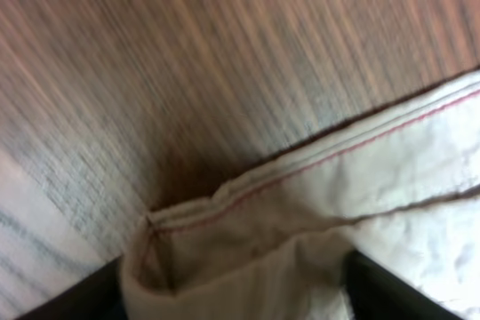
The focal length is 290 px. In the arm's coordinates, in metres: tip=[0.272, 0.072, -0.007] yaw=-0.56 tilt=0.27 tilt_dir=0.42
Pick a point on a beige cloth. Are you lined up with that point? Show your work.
Beige cloth: pixel (234, 257)
Spot straight below the gripper: (245, 263)
Offset right in the image ≈ -0.004 m
Offset up in the image ≈ 0.003 m
Image right, in the arm's axes = (cos(yaw), sin(yaw)) = (cos(-0.56), sin(-0.56)) = (0.847, -0.531)
Image up, in the arm's axes = (-sin(yaw), cos(yaw)) = (0.531, 0.847)
Move = offset right × image right + offset up × image up = -0.004 × (0.847, -0.531) + 0.003 × (0.531, 0.847) = (-0.002, 0.005) m
Goal = tip + move = (0.272, 0.072) + (-0.002, 0.005) = (0.270, 0.077) m
Distance to move = √((-0.002)² + 0.005²) = 0.005 m
Lined up (within 0.02 m)? 0.005 < 0.02, so yes
